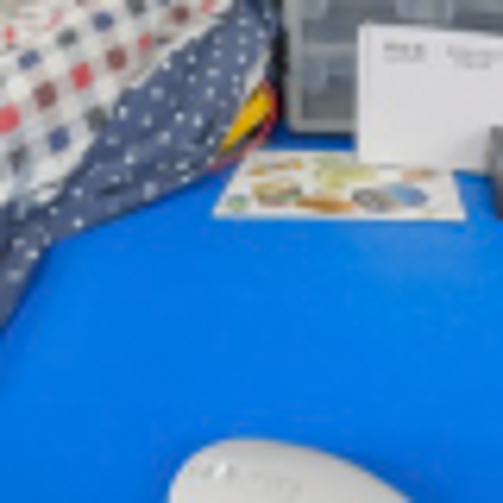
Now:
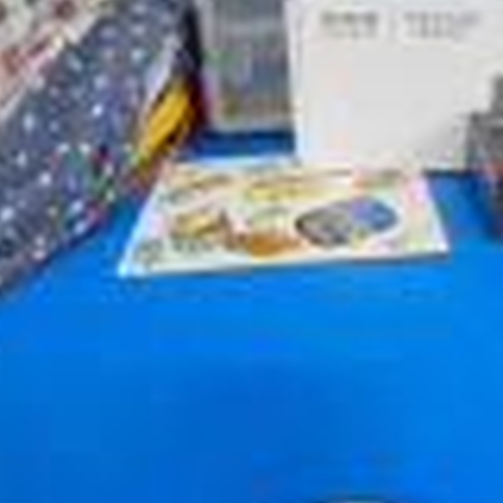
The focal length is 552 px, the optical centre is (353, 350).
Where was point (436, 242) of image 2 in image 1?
[457, 213]
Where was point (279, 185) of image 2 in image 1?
[340, 171]
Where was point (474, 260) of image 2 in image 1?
[484, 232]
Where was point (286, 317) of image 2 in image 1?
[340, 249]
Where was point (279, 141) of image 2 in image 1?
[342, 142]
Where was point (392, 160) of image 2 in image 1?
[430, 160]
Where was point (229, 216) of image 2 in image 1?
[300, 186]
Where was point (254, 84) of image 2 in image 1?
[326, 96]
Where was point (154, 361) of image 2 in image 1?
[240, 266]
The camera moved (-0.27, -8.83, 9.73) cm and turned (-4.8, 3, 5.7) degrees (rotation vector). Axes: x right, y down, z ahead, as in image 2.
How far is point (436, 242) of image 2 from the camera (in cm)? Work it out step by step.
In image 1: (457, 213)
Lens distortion: small
Corrected for the turn = (457, 213) rotated by (4.8, -3, -5.7) degrees = (413, 156)
Shift in y = 156 − 242 = -86 px
Pixels from centre = 156 − 350 = -194 px
Depth = (focal length × move down − pixels from centre × move ahead) / shift = (552 × (-8.83) − (-194) × 9.73) / (-86) = (-4874.16 − (-1887.62)) / (-86) = -2986.54 / (-86) = 34.7 cm
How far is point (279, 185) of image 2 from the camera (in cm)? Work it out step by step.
In image 1: (340, 171)
Lens distortion: too large to triangulate
Estimated depth ≈ 39.3 cm
